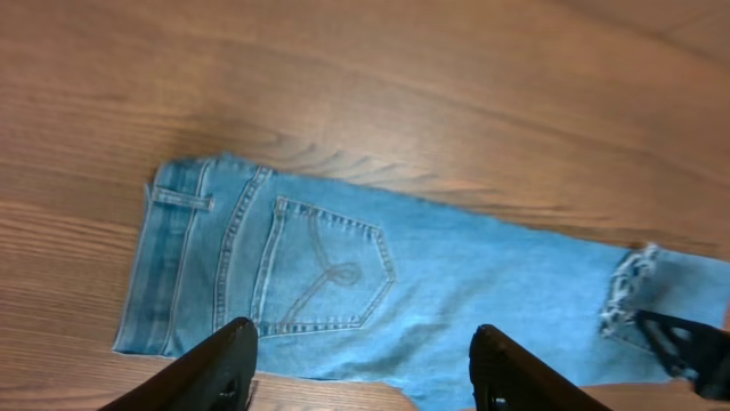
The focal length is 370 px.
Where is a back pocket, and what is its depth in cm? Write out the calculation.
Location: (325, 279)
Edge pixels: (260, 263), (385, 296)
Size in pixels = √((385 − 260)² + (296 − 263)²) = 129 px
Physical size ≈ 14.8 cm
Distance from the camera = focal length × physical size / size in pixels = 370 × 14.8 / 129 = 42.4 cm
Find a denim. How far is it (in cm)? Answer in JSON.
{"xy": [366, 272], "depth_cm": 43.5}
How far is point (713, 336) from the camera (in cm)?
38.4
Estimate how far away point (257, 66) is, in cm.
41.0
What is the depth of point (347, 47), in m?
0.434
